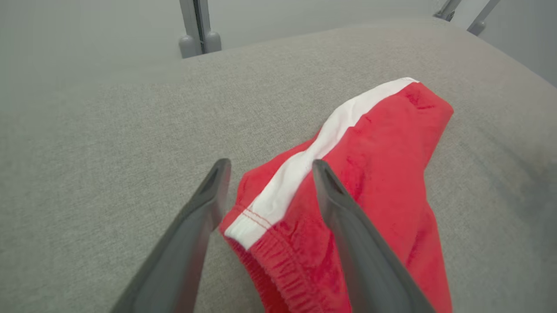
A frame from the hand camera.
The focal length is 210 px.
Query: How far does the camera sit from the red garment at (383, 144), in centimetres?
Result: That's 18.0 centimetres.
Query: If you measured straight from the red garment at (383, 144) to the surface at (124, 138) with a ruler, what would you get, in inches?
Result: Just about 9.4 inches.
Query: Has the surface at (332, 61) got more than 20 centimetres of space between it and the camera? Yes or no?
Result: Yes.
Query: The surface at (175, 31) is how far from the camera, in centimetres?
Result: I'd say 50.3 centimetres.
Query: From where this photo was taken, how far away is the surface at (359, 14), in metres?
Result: Approximately 0.724 metres.
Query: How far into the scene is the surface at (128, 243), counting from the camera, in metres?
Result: That's 0.150 metres.
